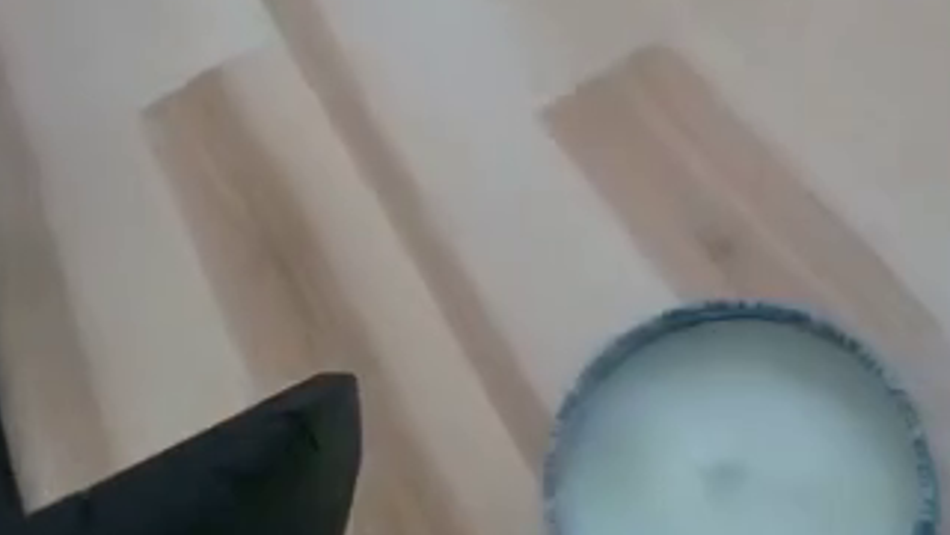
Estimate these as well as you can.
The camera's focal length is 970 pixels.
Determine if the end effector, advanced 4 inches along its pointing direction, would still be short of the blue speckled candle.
No

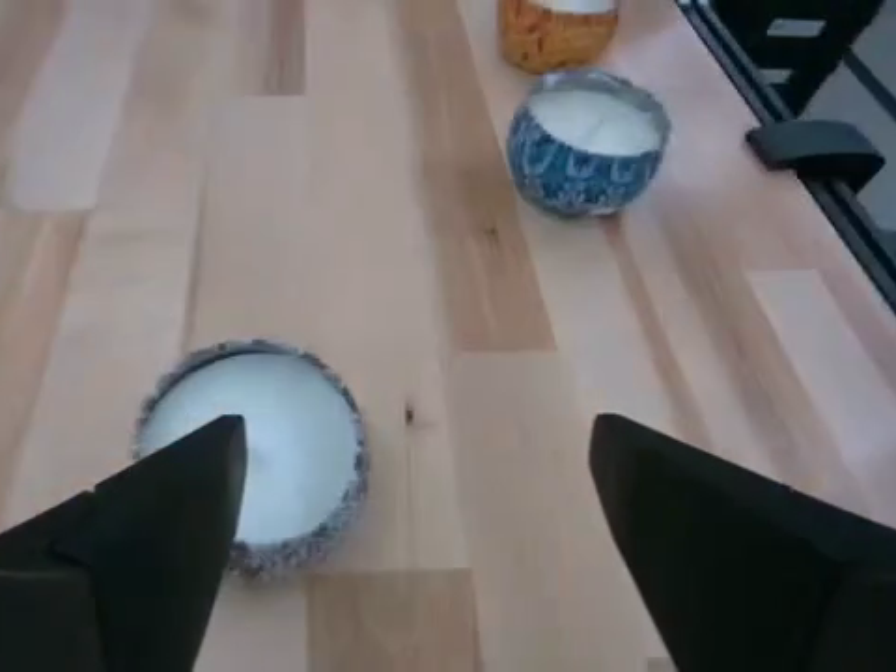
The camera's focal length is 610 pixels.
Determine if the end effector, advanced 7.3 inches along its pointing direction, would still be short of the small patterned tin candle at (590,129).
No

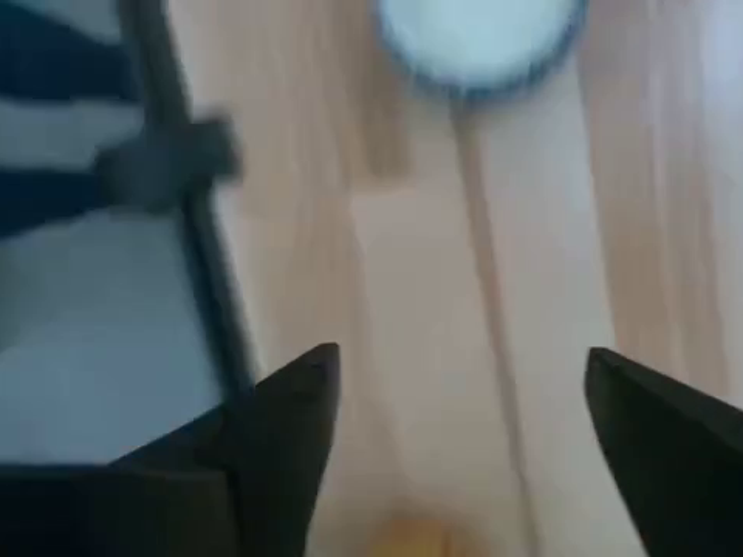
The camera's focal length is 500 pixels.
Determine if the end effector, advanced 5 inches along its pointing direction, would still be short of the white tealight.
No

